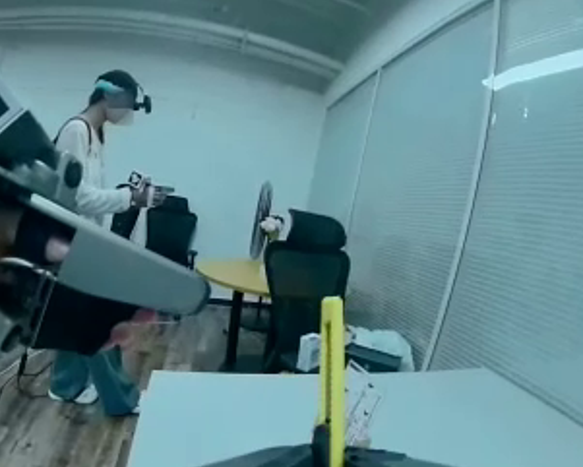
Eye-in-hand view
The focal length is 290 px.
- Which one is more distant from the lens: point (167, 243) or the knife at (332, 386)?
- Point (167, 243).
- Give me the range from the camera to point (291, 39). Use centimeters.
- 297.1 cm.
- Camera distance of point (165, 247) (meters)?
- 2.851 m.
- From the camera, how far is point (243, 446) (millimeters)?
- 360 mm.
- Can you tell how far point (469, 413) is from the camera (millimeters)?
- 504 mm.
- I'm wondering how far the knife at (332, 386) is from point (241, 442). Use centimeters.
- 37.4 cm.
